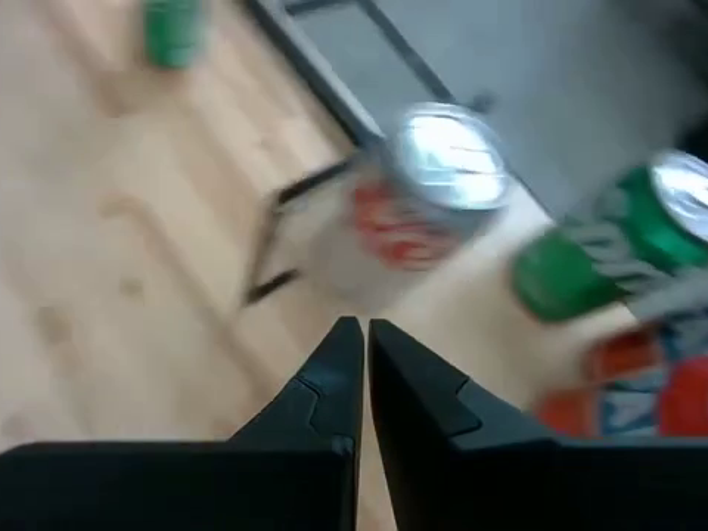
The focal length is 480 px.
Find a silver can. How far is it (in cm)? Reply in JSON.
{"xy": [428, 186], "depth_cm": 19.5}
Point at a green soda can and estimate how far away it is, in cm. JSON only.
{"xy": [661, 223], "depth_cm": 23.3}
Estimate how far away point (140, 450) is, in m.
0.03
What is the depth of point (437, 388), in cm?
7.1
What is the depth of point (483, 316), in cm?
32.1
